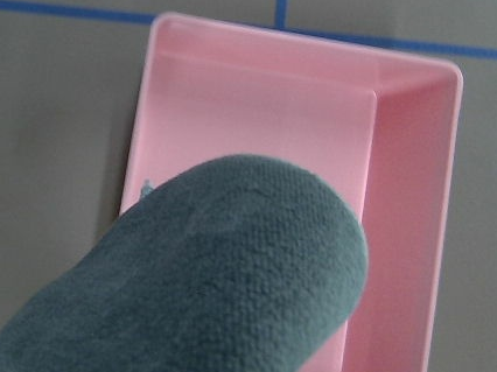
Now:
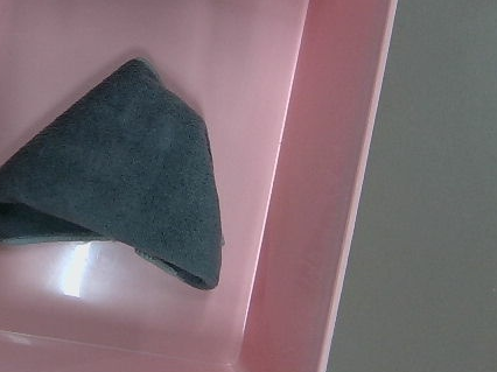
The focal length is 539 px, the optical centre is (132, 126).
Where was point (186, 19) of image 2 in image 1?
[280, 141]
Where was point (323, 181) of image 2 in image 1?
[402, 268]
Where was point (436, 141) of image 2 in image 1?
[474, 225]
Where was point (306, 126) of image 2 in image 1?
[380, 223]
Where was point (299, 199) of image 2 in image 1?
[380, 280]
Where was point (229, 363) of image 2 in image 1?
out of view
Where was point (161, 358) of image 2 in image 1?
out of view
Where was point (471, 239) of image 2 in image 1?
out of view
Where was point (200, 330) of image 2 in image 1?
out of view
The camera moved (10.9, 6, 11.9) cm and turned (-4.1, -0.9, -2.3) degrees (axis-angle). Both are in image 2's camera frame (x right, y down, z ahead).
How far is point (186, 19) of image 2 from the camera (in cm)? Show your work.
In image 1: (280, 141)
Lens distortion: small
Without the rotation = (280, 141) rotated by (4.1, 0.9, 2.3) degrees = (289, 109)
Parallax in x = 289 - 186 = 103 px
Pixels from centre = 289 - 132 = 157 px
Depth = (focal length * move right - pixels from centre * move ahead) / parallax = (539 * 10.9 - 157 * 11.9) / 103 = (5875.1 - 1868.3) / 103 = 4006.8 / 103 = 38.9 cm
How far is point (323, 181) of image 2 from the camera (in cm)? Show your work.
In image 1: (402, 268)
Lens distortion: small
Without the rotation = (402, 268) rotated by (4.1, 0.9, 2.3) degrees = (403, 239)
Parallax in x = 403 - 323 = 80 px
Pixels from centre = 403 - 132 = 271 px
Depth = (focal length * move right - pixels from centre * move ahead) / parallax = (539 * 10.9 - 271 * 11.9) / 80 = (5875.1 - 3224.9) / 80 = 2650.2 / 80 = 33.1 cm
